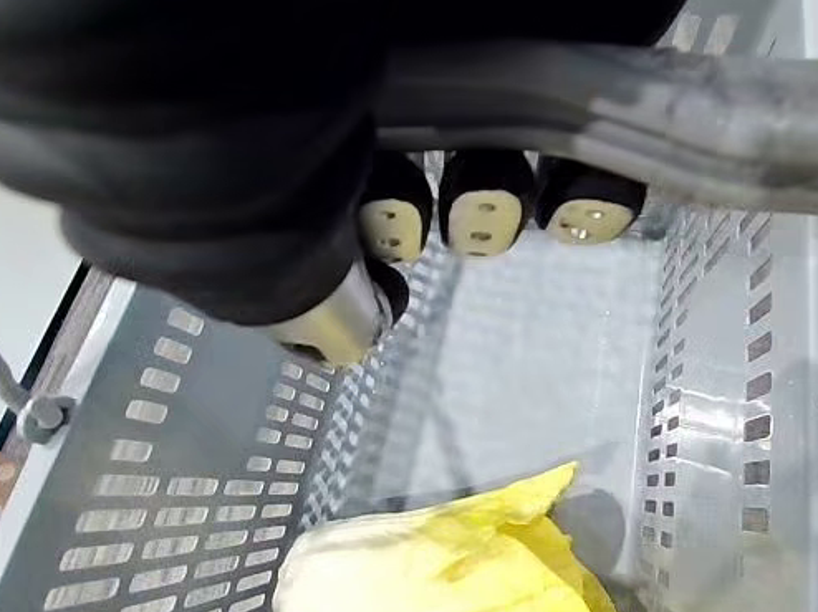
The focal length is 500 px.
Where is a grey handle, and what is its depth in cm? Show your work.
Position in the image: (787, 136)
Opposite edges: (651, 184), (660, 50)
Apparent size = sqrt((660 - 651)^2 + (184 - 50)^2) = 134 px
True size ≈ 1.7 cm
Depth = focal length * true size / apparent size = 500 * 1.7 / 134 = 6.3 cm
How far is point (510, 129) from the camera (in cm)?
7.2
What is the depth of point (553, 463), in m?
0.334
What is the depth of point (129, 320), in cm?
22.1
